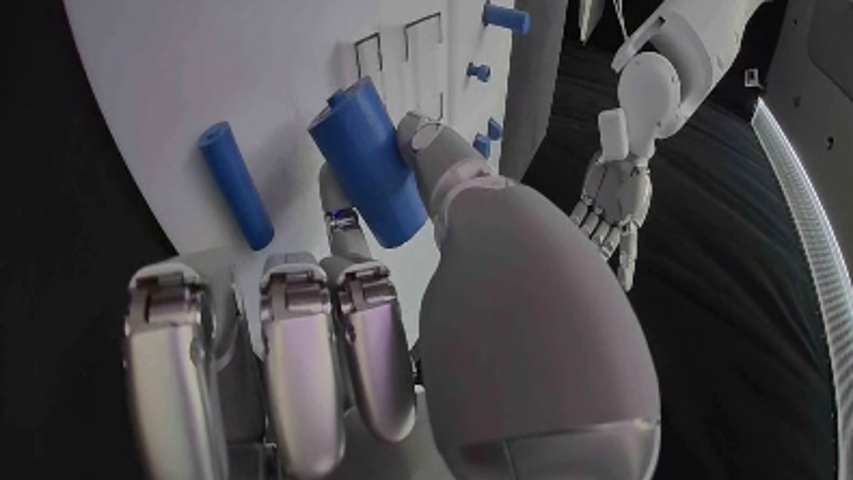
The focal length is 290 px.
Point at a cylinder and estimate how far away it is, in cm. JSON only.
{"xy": [217, 143], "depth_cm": 9.4}
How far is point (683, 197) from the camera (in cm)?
109.9
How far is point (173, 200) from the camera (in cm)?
9.4
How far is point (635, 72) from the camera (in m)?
0.26
